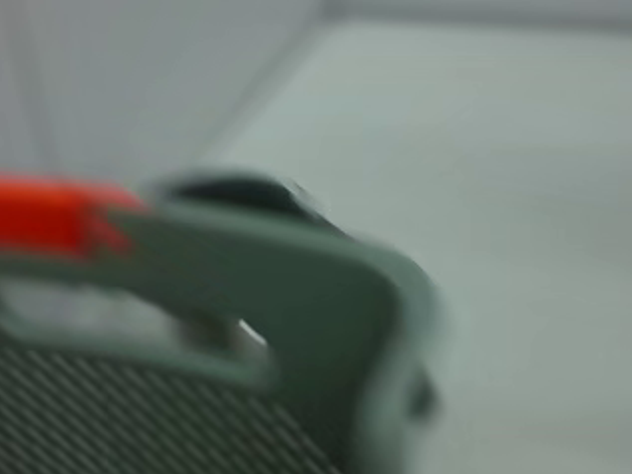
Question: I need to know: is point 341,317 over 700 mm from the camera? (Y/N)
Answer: N

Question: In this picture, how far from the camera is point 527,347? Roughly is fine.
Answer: Looks like 59 cm.

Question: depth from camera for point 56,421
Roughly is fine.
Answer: Roughly 45 cm from the viewpoint.

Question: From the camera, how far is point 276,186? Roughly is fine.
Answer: Its depth is about 54 cm.

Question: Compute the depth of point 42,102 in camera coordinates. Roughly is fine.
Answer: 61 cm from the camera.

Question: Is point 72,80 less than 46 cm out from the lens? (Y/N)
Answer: N

